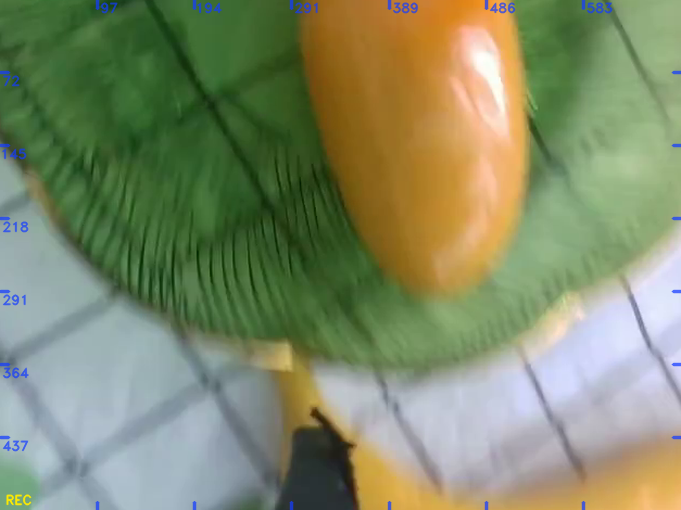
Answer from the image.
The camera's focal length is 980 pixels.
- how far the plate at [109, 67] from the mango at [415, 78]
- Approx. 89 mm
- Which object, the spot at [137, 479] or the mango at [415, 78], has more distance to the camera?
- The spot at [137, 479]
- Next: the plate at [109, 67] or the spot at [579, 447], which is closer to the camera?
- The plate at [109, 67]
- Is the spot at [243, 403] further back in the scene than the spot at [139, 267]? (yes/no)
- Yes
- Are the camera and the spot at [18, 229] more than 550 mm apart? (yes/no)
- No
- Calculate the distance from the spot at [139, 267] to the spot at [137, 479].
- Approx. 73 mm
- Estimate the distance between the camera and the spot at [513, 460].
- Approx. 342 mm
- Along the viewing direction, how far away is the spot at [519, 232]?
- Approx. 310 mm
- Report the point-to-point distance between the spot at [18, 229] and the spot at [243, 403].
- Approx. 87 mm
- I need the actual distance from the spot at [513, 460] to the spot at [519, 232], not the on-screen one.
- Approx. 84 mm
